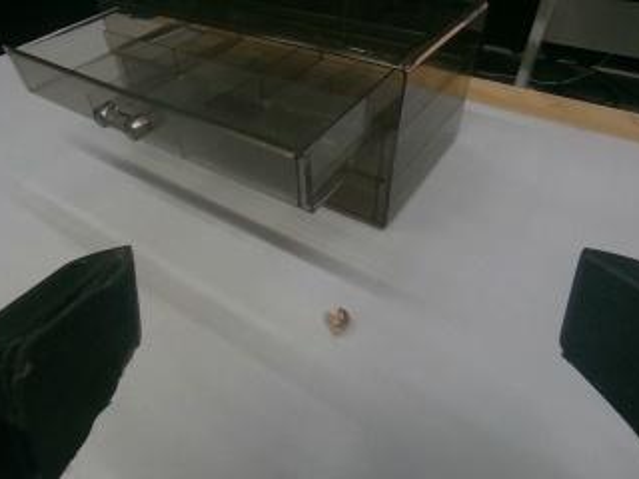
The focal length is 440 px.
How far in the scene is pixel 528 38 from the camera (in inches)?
60.05

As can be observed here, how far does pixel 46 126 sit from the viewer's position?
1.248 ft

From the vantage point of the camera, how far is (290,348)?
0.22 meters

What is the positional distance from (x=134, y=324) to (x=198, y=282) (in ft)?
0.57

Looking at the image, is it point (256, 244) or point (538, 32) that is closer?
point (256, 244)

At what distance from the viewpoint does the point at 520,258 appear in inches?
10.45

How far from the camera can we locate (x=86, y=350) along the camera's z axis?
67mm

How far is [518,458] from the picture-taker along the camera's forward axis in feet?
0.60

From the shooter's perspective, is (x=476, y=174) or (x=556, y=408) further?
(x=476, y=174)

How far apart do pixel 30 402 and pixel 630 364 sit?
94 mm

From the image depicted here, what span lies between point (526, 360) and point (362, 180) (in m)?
0.13

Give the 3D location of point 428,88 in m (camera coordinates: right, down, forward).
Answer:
(0.061, -0.085, 0.246)

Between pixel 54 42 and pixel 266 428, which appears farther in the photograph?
pixel 54 42

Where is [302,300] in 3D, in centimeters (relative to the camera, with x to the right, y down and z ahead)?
(-1.0, 3.4, 24.2)

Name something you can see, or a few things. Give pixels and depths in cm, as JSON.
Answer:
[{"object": "metal knob", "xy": [122, 118], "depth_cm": 22.0}]

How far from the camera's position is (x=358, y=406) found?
0.654ft

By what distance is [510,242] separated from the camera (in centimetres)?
27.5

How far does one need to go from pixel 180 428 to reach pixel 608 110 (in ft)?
1.53
